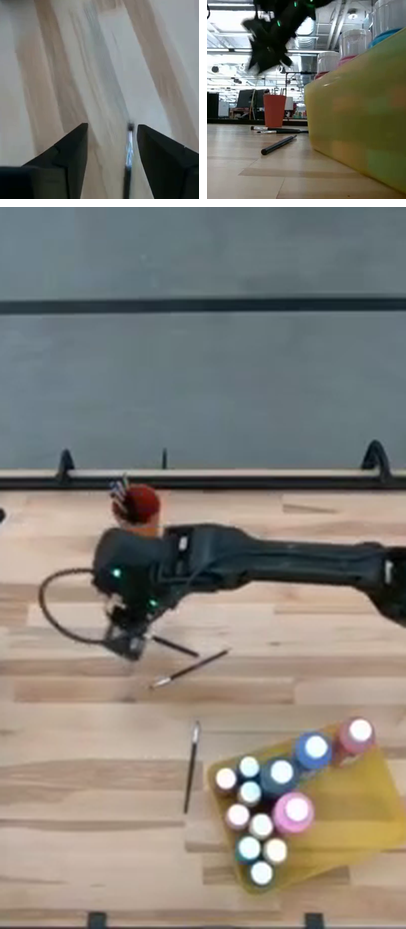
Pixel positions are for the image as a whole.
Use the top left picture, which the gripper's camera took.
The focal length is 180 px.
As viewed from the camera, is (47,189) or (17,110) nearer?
(47,189)

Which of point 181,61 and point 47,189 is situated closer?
point 47,189

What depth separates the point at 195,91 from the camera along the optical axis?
0.757 feet

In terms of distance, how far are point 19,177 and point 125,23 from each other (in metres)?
0.265

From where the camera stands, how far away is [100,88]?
0.244m

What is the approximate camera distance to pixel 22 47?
0.270 metres

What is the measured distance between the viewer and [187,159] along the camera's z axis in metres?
0.065

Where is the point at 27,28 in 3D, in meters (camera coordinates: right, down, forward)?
(-0.112, -0.110, 0.277)

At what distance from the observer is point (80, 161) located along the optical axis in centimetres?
8.2

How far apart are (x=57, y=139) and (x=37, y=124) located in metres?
0.036

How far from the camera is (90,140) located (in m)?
0.230

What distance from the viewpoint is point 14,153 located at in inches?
9.31

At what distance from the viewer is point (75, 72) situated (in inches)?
9.95

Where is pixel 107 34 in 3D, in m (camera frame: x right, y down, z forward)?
(0.012, -0.094, 0.261)

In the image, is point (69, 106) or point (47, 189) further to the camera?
point (69, 106)

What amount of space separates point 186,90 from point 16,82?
0.765ft

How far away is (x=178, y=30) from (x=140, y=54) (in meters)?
0.064
